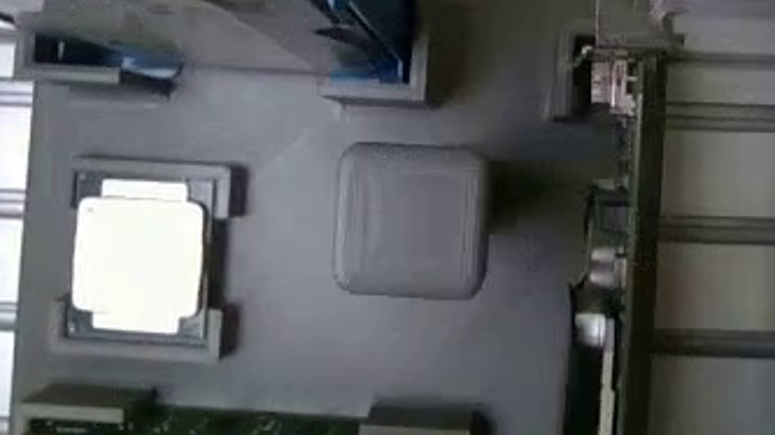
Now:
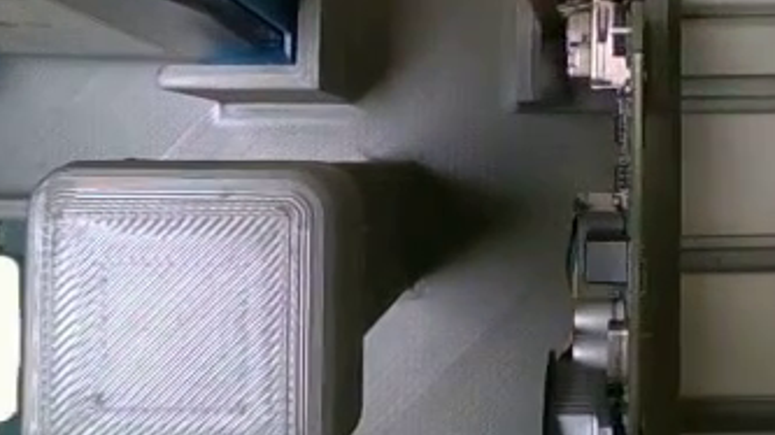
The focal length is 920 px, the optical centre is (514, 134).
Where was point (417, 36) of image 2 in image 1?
[482, 64]
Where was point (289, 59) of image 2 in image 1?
[402, 79]
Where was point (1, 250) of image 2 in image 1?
[189, 199]
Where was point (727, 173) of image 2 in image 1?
[695, 171]
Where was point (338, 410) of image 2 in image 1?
[479, 264]
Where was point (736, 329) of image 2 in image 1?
[696, 282]
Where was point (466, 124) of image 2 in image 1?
[513, 128]
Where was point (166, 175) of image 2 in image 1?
[407, 149]
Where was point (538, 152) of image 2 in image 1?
[563, 150]
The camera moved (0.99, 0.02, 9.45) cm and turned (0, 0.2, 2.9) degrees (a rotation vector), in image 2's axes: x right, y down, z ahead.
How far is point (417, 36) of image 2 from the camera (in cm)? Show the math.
Match in image 1: (482, 64)
Lens distortion: small
Without the rotation = (482, 64) rotated by (0, -0.2, -2.9) degrees = (475, 66)
Shift in x = 475 − 417 = 58 px
Pixels from centre = 475 − 514 = -39 px
Depth = (focal length × move right − pixels from centre × move ahead) ÷ shift = (920 × 0.99 − (-39) × 9.45) ÷ 58 = (910.8 − (-368.55)) ÷ 58 = 1279.35 ÷ 58 = 22.1 cm
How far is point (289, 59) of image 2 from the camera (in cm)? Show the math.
Match in image 1: (402, 79)
Lens distortion: small
Without the rotation = (402, 79) rotated by (0, -0.2, -2.9) degrees = (396, 85)
Shift in x = 396 − 289 = 107 px
Pixels from centre = 396 − 514 = -118 px
Depth = (focal length × move right − pixels from centre × move ahead) ÷ shift = (920 × 0.99 − (-118) × 9.45) ÷ 107 = (910.8 − (-1115.1)) ÷ 107 = 2025.9 ÷ 107 = 18.9 cm
